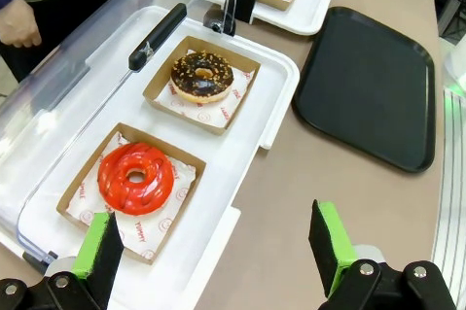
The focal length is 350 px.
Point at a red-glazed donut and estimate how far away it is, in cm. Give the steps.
Position in the image: (136, 198)
Edges: (98, 179), (173, 179)
Size in the image = 173 - 98 = 75 px
True size: about 9.1 cm
Depth = focal length * true size / size in the image = 350 * 9.1 / 75 = 42.5 cm
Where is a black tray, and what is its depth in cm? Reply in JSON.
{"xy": [366, 88], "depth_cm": 57.4}
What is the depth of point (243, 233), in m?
0.42
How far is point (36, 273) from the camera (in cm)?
37.1
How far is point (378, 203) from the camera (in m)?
0.45
